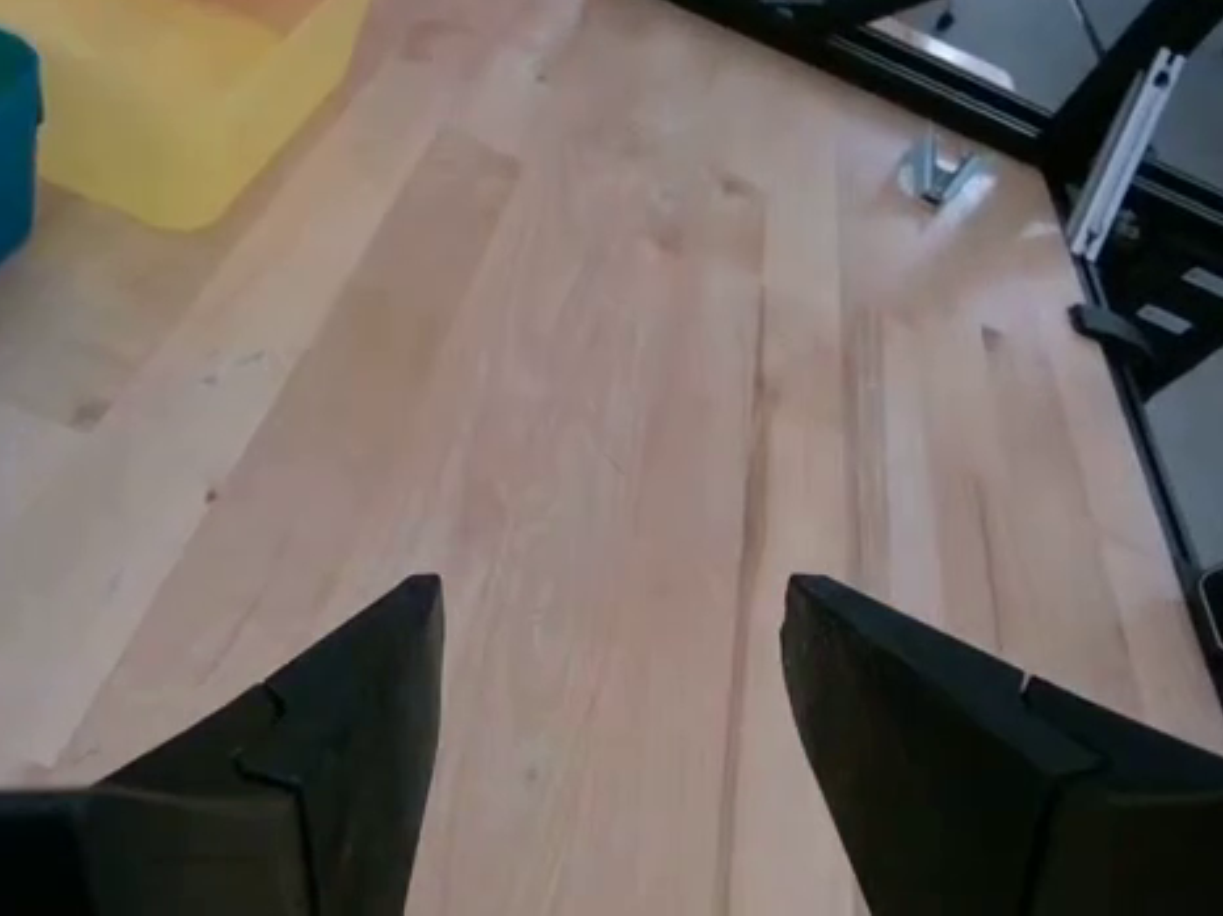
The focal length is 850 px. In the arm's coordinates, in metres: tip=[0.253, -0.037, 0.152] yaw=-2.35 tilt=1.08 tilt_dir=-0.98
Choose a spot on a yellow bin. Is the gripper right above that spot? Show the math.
Yellow bin: pixel (195, 59)
Where the gripper would land: (361, 887)
Gap right in the image: about -0.129 m
Gap up in the image: about 0.360 m
Image right, in the arm's axes = (cos(yaw), sin(yaw)) = (cos(-2.35), sin(-2.35)) = (-0.703, -0.711)
Image up, in the arm's axes = (-sin(yaw), cos(yaw)) = (0.711, -0.703)
Move = gap right * image right + gap up * image up = -0.129 * (-0.703, -0.711) + 0.360 * (0.711, -0.703) = (0.347, -0.161) m
Goal = tip + move = (0.253, -0.037) + (0.347, -0.161) = (0.600, -0.198) m
Length of the move = sqrt(0.347^2 + (-0.161)^2) = 0.383 m
Lined up (within 0.02 m)? 0.383 >= 0.02, so no
